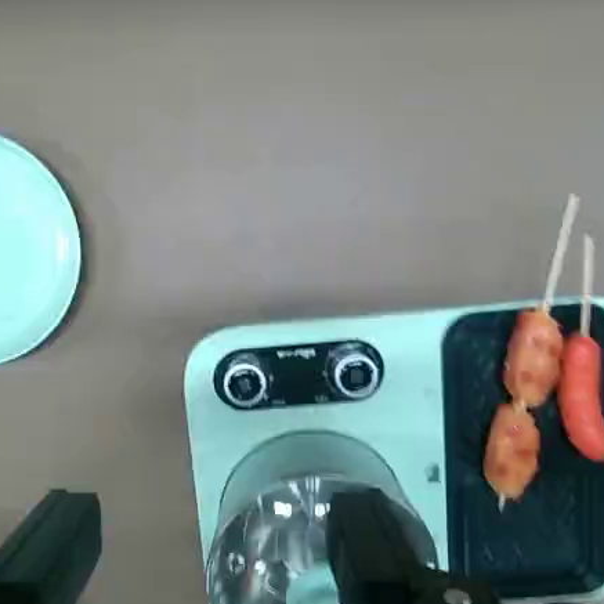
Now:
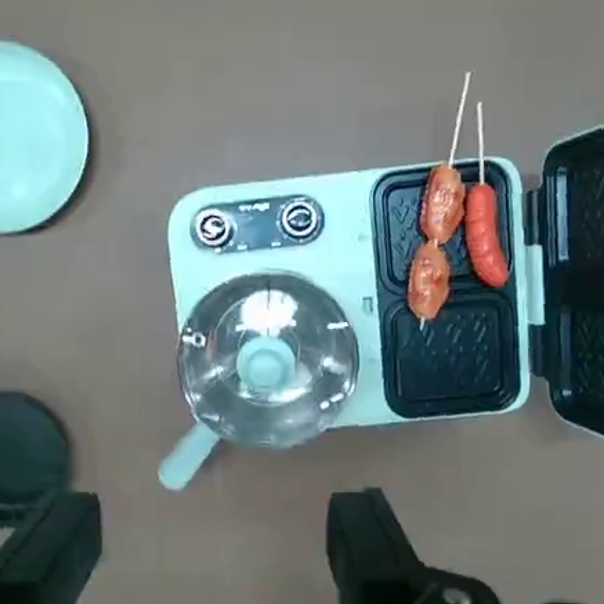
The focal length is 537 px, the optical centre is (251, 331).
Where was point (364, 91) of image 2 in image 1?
[427, 198]
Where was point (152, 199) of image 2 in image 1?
[161, 324]
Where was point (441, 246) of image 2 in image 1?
[531, 411]
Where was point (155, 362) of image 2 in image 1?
[164, 518]
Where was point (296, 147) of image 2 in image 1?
[342, 264]
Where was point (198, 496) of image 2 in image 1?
out of view
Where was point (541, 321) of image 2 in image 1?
out of view
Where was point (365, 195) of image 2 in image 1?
[436, 341]
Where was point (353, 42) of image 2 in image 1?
[415, 136]
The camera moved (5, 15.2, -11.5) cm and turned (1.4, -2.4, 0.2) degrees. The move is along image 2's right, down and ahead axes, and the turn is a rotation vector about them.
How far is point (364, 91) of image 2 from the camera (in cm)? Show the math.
Same point in image 1: (427, 198)
Lens distortion: small
Corrected for the turn = (427, 198) rotated by (-1.4, 2.4, -0.2) degrees = (451, 209)
Parallax in y = 209 - 91 = 118 px
Pixels from centre = 209 - 331 = -122 px
Depth = (focal length * move down - pixels from centre * move ahead) / parallax = (537 * 15.2 - (-122) * (-11.5)) / 118 = (8162.4 - 1403) / 118 = 6759.4 / 118 = 57.3 cm
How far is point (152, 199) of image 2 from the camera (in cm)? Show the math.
Same point in image 1: (161, 324)
Lens distortion: small
Corrected for the turn = (161, 324) rotated by (-1.4, 2.4, -0.2) degrees = (184, 337)
Parallax in y = 337 - 199 = 138 px
Pixels from centre = 337 - 331 = 6 px
Depth = (focal length * move down - pixels from centre * move ahead) / parallax = (537 * 15.2 - 6 * (-11.5)) / 138 = (8162.4 - (-69)) / 138 = 8231.4 / 138 = 59.6 cm
